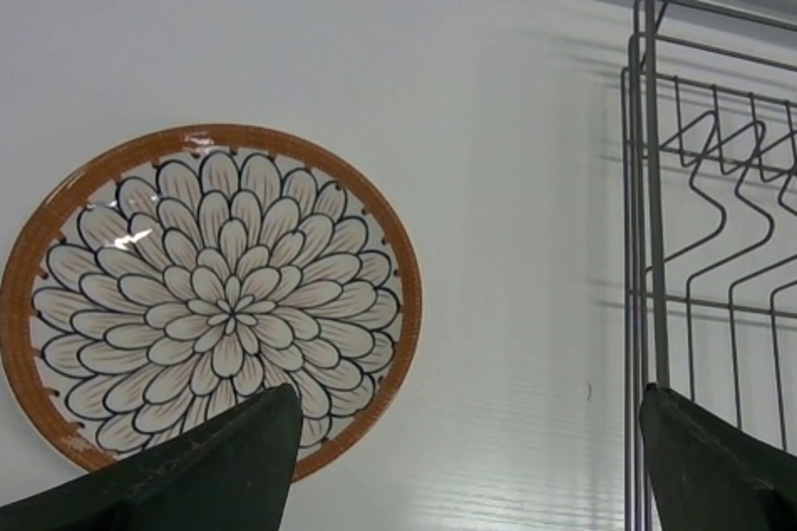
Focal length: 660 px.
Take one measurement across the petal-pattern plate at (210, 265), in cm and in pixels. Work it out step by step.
Physical span ~ 20.5 cm
Edges: (3, 289), (419, 309)
Span in the image = sqrt((419 - 3)**2 + (309 - 289)**2) = 416 px
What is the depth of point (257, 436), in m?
0.12
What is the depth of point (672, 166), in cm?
46.0
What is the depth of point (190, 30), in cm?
41.2
